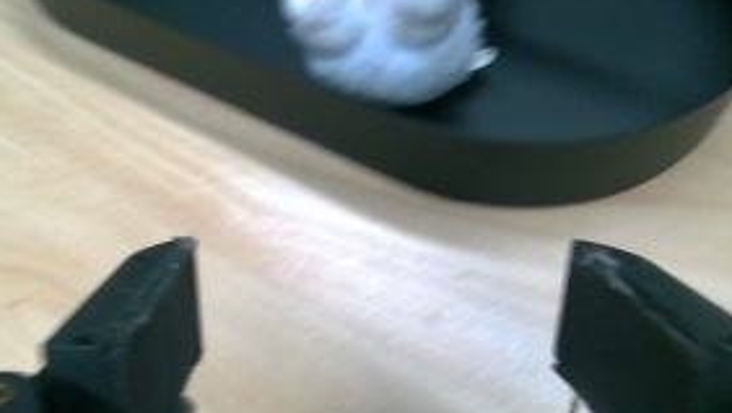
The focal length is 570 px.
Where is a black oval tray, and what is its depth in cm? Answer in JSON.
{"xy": [634, 29], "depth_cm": 19.1}
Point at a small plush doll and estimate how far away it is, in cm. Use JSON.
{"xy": [377, 1], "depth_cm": 15.1}
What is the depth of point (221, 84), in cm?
18.5
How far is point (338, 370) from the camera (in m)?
0.146
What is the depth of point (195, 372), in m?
0.149
